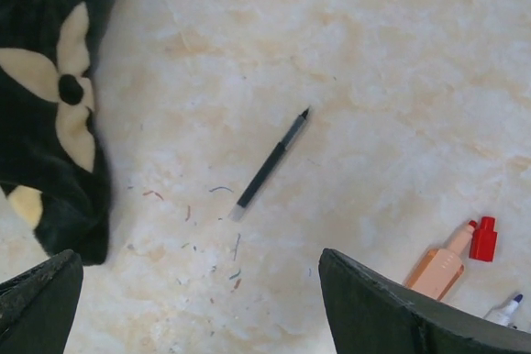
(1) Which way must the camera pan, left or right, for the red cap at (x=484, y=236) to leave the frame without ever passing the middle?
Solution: Left.
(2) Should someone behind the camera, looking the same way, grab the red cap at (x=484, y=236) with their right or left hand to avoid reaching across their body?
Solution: Right.
